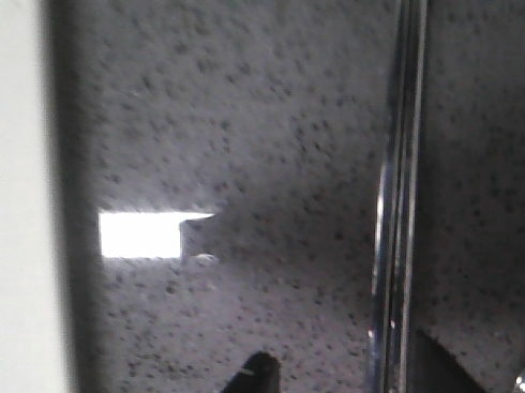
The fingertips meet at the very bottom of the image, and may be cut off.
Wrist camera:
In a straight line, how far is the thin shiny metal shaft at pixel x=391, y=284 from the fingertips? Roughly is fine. 59 mm
